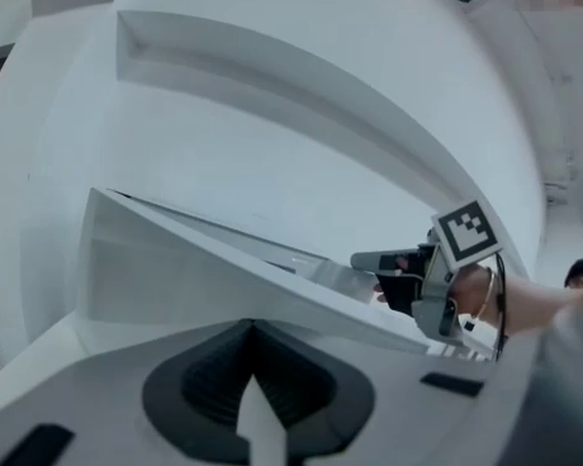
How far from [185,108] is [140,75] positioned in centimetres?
20.4

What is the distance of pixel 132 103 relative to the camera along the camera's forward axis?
0.370 metres

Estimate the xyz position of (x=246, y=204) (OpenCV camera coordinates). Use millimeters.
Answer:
(-130, -84, 540)

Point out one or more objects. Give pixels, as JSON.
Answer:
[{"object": "door", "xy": [219, 271]}]

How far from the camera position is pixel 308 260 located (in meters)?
0.308

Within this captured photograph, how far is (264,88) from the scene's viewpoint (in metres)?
0.502

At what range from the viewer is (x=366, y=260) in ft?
0.882

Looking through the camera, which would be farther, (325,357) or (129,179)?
(129,179)

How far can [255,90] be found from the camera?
1.621ft

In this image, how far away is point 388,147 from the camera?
2.281 feet

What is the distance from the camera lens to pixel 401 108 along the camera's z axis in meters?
0.489

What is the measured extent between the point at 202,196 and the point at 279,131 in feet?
1.011

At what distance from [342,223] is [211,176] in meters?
0.456

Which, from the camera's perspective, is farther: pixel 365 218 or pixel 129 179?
pixel 365 218

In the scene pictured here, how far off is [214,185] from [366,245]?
1.886 feet

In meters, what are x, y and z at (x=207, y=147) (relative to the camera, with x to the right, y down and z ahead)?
(-0.233, -0.245, 0.476)

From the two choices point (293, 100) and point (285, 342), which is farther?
point (293, 100)

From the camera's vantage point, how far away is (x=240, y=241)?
26.5 centimetres
